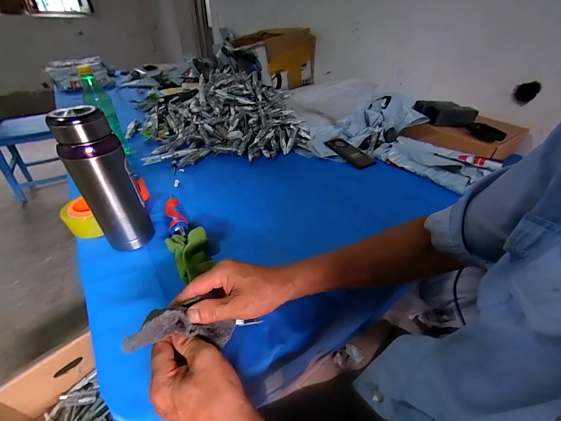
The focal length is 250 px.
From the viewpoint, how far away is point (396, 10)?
0.98 metres

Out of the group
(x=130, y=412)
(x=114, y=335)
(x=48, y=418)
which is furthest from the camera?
(x=48, y=418)

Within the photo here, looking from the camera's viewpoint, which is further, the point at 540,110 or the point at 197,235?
the point at 540,110

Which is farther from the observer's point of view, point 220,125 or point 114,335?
point 220,125

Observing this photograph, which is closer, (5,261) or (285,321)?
(285,321)

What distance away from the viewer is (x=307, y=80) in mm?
1315

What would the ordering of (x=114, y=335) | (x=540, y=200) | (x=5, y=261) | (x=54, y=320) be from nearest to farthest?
(x=540, y=200) → (x=114, y=335) → (x=54, y=320) → (x=5, y=261)

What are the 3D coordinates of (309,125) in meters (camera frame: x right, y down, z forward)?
(0.099, -0.286, 0.833)

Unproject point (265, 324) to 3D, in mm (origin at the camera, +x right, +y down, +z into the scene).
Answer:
(-20, 153, 332)

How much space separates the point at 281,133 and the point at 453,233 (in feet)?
2.02

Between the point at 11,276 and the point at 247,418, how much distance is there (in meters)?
1.47

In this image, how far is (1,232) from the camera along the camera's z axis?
1343 mm

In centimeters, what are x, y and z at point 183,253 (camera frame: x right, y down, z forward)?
(-16.4, 7.2, 42.0)

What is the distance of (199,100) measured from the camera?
91.9 centimetres

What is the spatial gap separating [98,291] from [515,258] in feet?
1.82

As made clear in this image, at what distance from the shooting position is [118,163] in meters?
0.39

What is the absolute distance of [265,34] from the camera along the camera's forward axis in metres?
1.37

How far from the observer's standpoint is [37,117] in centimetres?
158.9

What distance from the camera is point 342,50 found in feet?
3.71

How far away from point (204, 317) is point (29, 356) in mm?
1104

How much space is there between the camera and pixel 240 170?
71.4 centimetres

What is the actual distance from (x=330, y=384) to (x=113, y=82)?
1.86 m

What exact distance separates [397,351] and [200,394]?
0.938 feet
